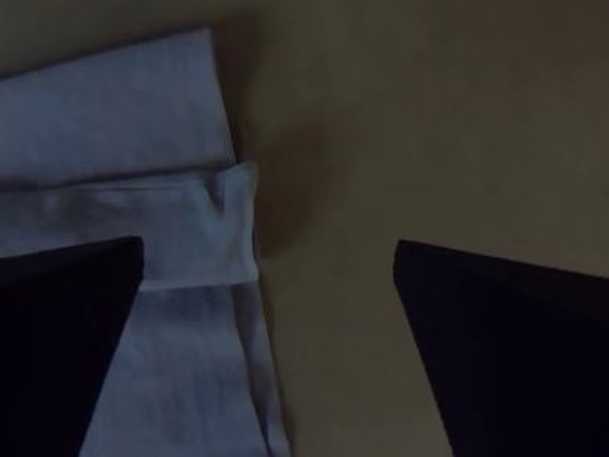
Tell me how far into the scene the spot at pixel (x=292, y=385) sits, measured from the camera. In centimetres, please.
20.5 centimetres
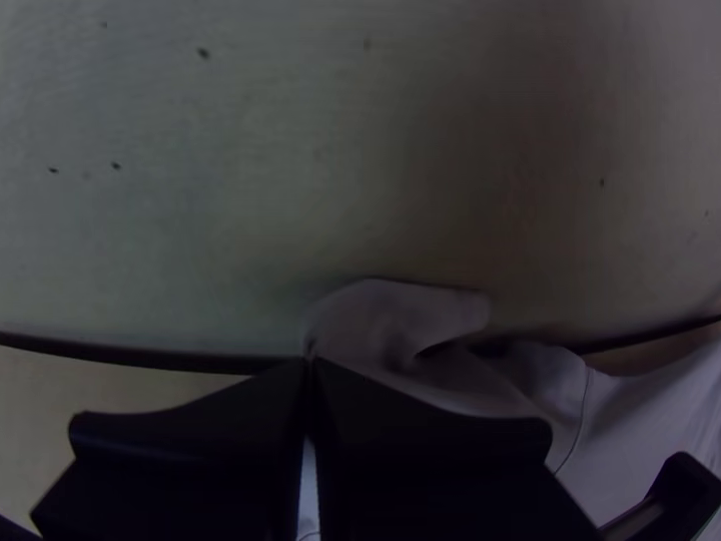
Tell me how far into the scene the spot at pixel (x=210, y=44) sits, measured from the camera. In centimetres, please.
7.2 centimetres
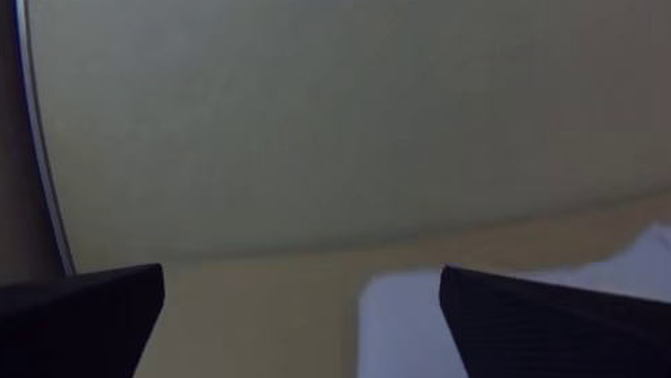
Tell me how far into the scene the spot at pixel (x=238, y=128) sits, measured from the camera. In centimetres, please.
56.7 centimetres
